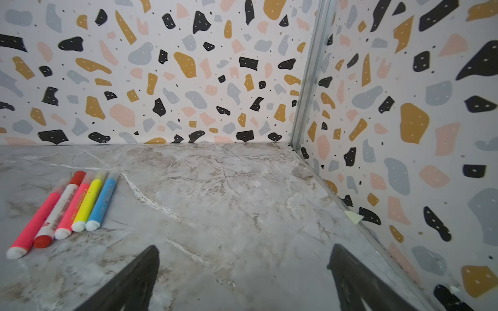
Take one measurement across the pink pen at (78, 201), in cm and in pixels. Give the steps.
True span ≈ 12.8 cm
Edge pixels: (59, 239), (95, 171)
Span in the image = √((95 - 59)² + (239 - 171)²) = 77 px
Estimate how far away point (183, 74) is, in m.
0.44
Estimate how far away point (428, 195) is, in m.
0.25
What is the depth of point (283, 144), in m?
0.53
